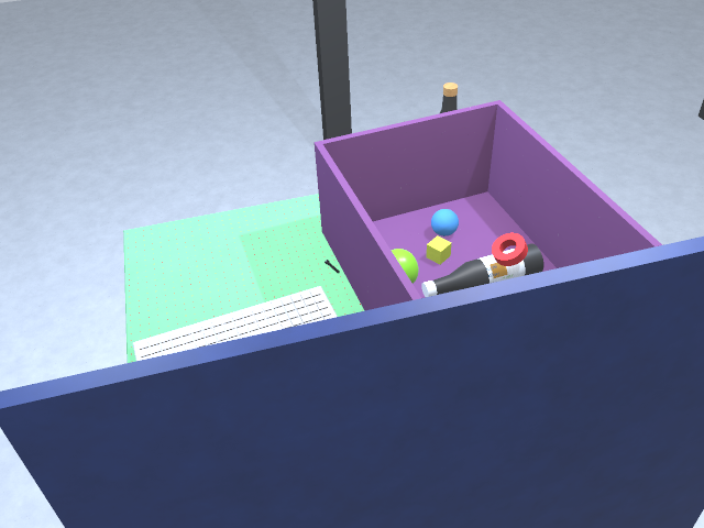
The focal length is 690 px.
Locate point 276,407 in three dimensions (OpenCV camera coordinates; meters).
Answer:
(-0.075, 0.142, 0.681)

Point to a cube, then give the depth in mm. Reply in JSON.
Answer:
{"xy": [438, 250], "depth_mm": 1340}

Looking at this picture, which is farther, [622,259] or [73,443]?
[622,259]

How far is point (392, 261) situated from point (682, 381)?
426mm

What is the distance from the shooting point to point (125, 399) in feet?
2.026

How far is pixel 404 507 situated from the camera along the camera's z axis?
87.8cm

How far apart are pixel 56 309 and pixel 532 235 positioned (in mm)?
1886

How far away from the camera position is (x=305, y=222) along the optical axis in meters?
1.483

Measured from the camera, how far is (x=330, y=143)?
131.0 cm

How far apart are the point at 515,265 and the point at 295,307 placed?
0.415m

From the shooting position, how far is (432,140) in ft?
4.565

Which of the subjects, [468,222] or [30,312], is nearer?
[468,222]

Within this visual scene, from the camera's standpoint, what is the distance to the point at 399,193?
1448 millimetres

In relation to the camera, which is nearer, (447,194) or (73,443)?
(73,443)

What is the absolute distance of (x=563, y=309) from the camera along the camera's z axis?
27.58 inches

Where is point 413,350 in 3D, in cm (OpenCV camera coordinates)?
(6.0, 8.5, 67.9)

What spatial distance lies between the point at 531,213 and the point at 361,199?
34.6 centimetres

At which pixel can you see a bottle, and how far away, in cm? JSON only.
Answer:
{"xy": [484, 273], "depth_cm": 126.0}

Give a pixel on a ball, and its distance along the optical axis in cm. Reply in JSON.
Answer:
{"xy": [444, 222], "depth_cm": 138.7}

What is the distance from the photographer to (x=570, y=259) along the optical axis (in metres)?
1.284
